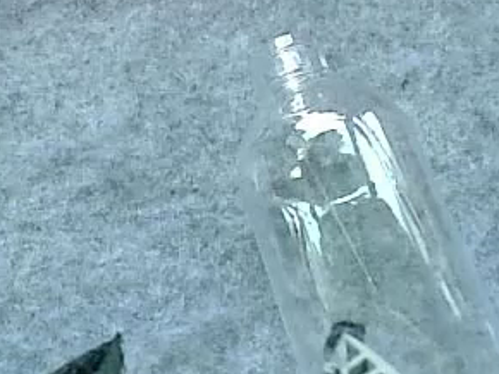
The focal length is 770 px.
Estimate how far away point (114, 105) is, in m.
0.211
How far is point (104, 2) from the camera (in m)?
0.224
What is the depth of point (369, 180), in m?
0.198
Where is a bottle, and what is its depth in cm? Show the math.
Location: (360, 250)
Edges: (283, 315), (457, 238)
Size in the image = √((457 − 283)² + (315 − 238)²) = 190 px
True size ≈ 4.8 cm
Distance = focal length × true size / size in the image = 770 × 4.8 / 190 = 19.5 cm
